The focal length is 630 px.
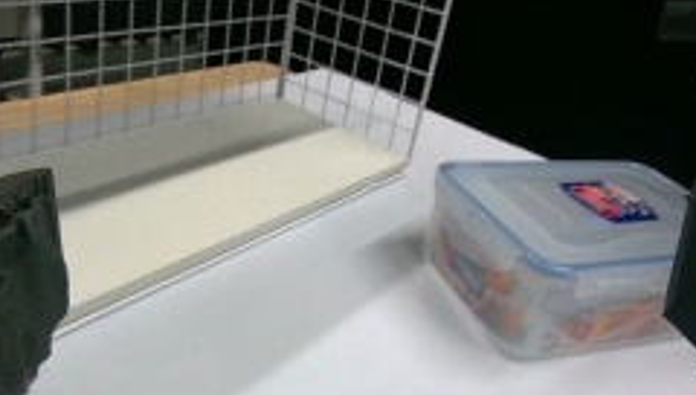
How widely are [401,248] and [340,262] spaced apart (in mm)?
52

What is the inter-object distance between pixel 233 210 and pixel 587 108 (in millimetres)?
702

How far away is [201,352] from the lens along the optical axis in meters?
0.32

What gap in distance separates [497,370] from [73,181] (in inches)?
11.33

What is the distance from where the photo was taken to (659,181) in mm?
458

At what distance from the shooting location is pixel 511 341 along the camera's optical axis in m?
0.36

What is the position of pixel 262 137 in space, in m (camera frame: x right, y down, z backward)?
(-0.073, -0.050, -0.525)

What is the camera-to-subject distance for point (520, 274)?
0.34 metres

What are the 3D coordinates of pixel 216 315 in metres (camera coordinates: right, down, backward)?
(-0.073, 0.064, -0.343)

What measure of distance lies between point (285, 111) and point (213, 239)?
0.23 metres

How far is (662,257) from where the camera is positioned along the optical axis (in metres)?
0.36

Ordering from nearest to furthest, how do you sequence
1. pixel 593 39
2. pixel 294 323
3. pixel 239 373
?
pixel 239 373 < pixel 294 323 < pixel 593 39

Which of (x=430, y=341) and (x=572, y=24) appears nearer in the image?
(x=430, y=341)

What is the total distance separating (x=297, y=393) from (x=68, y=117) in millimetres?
298

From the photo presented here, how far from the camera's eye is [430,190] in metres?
0.54

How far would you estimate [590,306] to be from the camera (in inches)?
13.58

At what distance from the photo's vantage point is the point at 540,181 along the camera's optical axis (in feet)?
1.37

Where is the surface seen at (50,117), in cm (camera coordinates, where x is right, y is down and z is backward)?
(-24.5, -6.6, -50.0)

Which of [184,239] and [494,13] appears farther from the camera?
[494,13]

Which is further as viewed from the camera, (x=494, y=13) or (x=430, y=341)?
(x=494, y=13)

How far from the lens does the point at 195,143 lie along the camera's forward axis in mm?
492

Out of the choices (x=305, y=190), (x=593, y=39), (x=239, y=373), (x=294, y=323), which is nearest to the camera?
(x=239, y=373)

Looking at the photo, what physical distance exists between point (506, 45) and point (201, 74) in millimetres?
522
